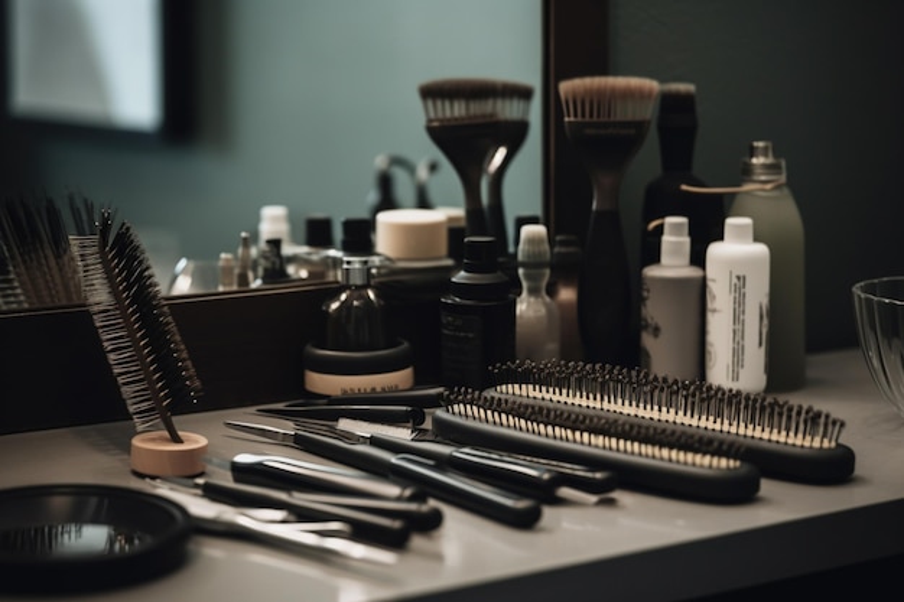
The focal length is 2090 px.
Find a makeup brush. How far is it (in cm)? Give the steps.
Pixel: (605, 165)
Opposite edges: (605, 361), (608, 78)
Size in the image = sqrt((608 - 605)^2 + (361 - 78)^2) = 283 px
True size ≈ 18.6 cm
Distance = focal length * true size / size in the image = 2090 * 18.6 / 283 = 137.4 cm
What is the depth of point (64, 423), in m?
1.283
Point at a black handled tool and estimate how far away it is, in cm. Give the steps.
Pixel: (413, 475)
Opposite edges: (226, 423), (540, 516)
Size in the image = sqrt((540 - 226)^2 + (516 - 423)^2) = 327 px
True size ≈ 17.7 cm
Distance = focal length * true size / size in the image = 2090 * 17.7 / 327 = 113.1 cm
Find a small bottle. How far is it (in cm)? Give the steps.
Pixel: (781, 266)
Opposite edges: (761, 142), (793, 387)
Size in the image = sqrt((793 - 761)^2 + (387 - 142)^2) = 247 px
True size ≈ 16.3 cm
Distance = focal length * true size / size in the image = 2090 * 16.3 / 247 = 137.9 cm
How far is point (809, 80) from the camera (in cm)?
153.8
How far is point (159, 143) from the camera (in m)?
1.355
